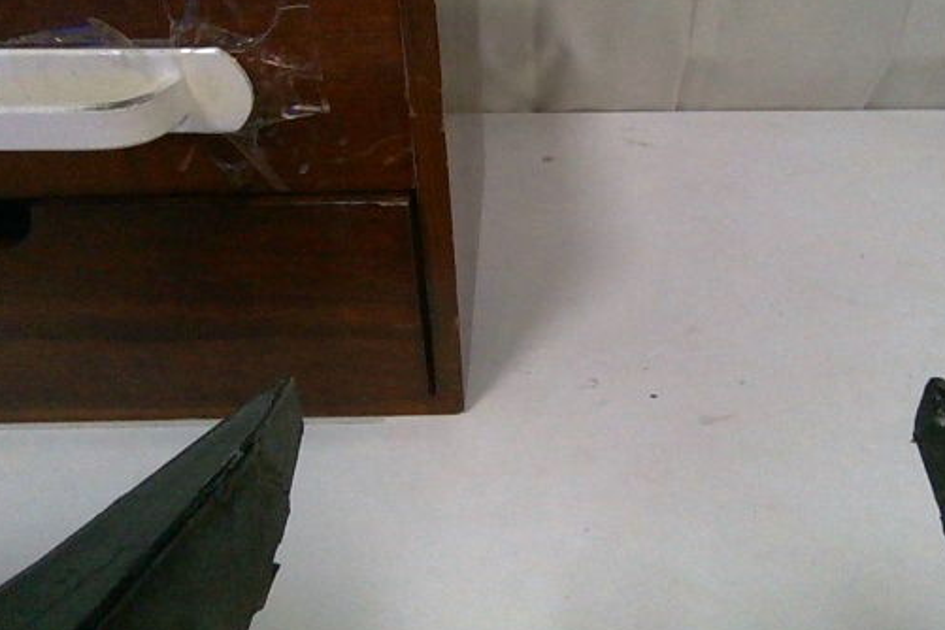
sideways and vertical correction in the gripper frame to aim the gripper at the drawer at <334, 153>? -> Left: 80 mm, down: 43 mm.
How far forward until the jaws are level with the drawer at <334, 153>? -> About 173 mm.
